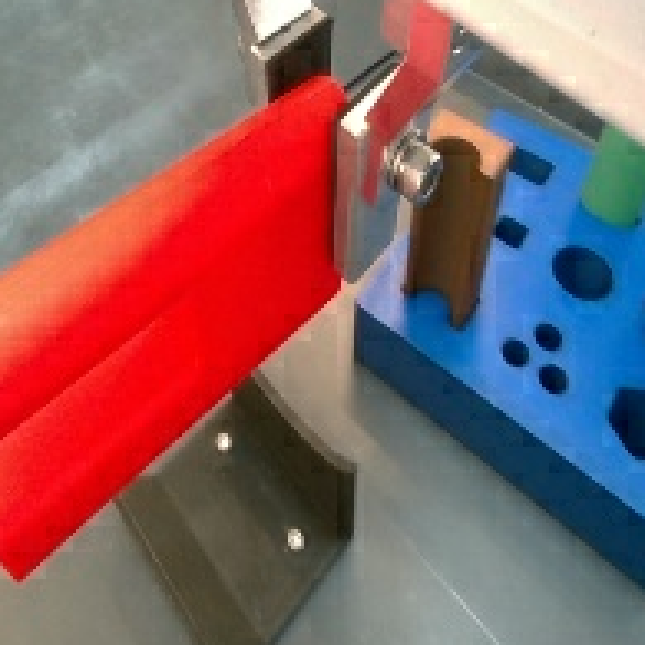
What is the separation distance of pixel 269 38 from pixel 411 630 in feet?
0.913

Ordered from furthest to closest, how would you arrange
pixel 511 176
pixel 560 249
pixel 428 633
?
pixel 511 176 > pixel 560 249 > pixel 428 633

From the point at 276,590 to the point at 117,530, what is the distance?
11.6 centimetres

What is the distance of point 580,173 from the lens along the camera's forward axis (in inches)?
17.32

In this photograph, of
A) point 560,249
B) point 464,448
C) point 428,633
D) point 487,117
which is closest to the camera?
point 428,633

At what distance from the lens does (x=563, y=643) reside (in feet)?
1.020

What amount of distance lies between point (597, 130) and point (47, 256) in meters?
0.569

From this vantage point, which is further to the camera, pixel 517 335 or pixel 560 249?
pixel 560 249

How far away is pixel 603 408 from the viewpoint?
1.083 feet

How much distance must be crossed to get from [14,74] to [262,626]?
0.400 metres

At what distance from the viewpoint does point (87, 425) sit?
11.2 cm

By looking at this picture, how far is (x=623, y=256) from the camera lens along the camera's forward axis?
394mm

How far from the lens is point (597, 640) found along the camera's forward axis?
311mm

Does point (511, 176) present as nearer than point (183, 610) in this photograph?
No

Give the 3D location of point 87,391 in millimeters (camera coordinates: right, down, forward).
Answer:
(-53, 12, 113)

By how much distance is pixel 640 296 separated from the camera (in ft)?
1.226

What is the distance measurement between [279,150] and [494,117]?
41.4 centimetres

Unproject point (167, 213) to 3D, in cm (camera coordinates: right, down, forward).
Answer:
(-3.2, -1.7, 10.4)

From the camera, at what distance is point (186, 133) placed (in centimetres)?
50.1

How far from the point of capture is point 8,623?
0.318m

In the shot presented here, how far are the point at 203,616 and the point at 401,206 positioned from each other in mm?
328

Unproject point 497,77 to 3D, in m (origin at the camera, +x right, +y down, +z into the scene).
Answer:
(0.199, -0.209, 0.591)

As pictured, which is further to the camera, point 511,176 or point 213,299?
point 511,176
